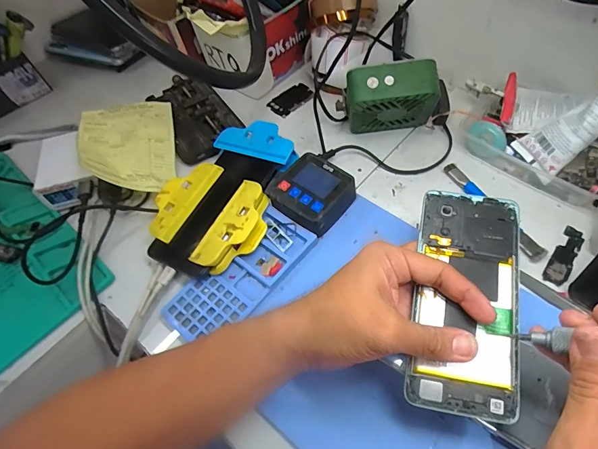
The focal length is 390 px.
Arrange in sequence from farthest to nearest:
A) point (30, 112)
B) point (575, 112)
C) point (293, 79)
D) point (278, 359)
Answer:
point (30, 112), point (293, 79), point (575, 112), point (278, 359)

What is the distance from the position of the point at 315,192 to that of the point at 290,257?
0.069 meters

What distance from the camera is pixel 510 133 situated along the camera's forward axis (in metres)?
0.410

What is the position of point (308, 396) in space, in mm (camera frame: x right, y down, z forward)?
(8, 137, 309)

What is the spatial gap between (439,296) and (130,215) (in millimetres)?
354

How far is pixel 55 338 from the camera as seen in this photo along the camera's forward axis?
0.395 meters

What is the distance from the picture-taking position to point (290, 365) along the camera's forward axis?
0.276m

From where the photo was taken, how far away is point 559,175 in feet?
1.244

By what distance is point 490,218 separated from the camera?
11.72 inches

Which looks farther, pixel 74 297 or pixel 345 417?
pixel 74 297

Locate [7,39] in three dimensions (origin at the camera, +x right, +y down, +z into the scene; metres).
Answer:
(-0.391, -0.250, 0.560)

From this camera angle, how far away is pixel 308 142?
48.5 centimetres

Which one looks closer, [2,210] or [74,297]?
[74,297]

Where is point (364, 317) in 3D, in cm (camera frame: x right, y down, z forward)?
(4.1, 5.8, 23.9)

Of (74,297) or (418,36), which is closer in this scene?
(74,297)

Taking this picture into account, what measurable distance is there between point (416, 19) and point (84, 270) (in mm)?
491

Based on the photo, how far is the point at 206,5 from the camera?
0.461 metres

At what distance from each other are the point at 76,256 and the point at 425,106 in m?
0.406

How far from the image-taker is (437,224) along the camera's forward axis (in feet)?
0.990

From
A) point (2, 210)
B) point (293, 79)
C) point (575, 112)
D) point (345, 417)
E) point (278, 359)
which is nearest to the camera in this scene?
point (278, 359)

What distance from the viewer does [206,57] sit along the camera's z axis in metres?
0.549

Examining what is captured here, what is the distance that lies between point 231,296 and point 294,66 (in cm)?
35.5

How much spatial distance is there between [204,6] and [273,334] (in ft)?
1.277
